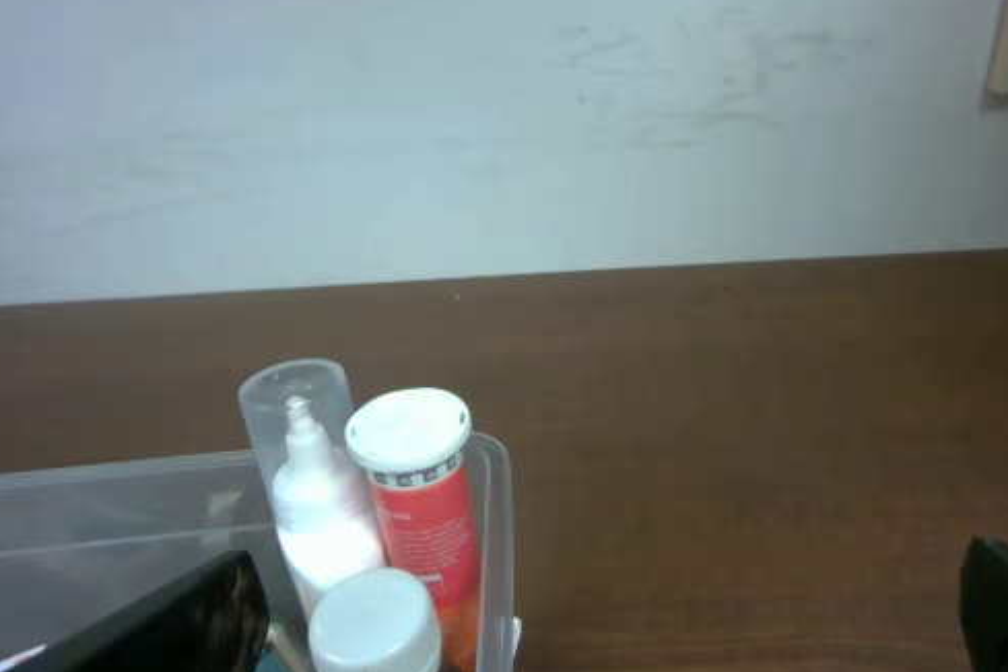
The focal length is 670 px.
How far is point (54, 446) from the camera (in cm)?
43.3
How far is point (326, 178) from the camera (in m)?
0.592
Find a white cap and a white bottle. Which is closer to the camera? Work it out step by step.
White cap: at (374, 629), depth ~ 15.8 cm
White bottle: at (318, 487), depth ~ 19.7 cm
Comparison: 15.8 < 19.7
Answer: white cap
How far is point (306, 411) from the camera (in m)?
0.197
